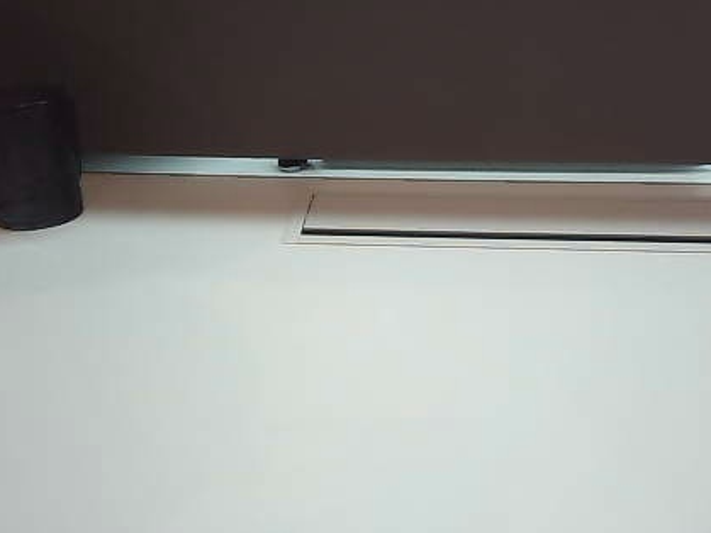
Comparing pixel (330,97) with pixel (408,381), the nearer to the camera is pixel (408,381).
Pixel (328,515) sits 12.7 in from the camera.
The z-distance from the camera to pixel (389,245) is 22.6 in.
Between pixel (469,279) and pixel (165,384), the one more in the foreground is pixel (165,384).
